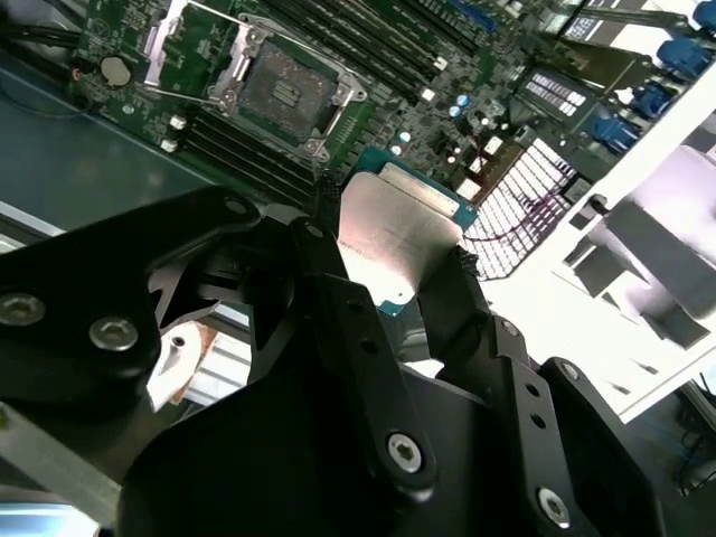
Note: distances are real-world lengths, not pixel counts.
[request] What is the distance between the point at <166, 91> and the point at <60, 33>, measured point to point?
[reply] My estimate is 83 mm.
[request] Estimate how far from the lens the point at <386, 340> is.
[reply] Around 81 mm.
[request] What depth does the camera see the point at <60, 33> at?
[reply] It's 319 mm away.
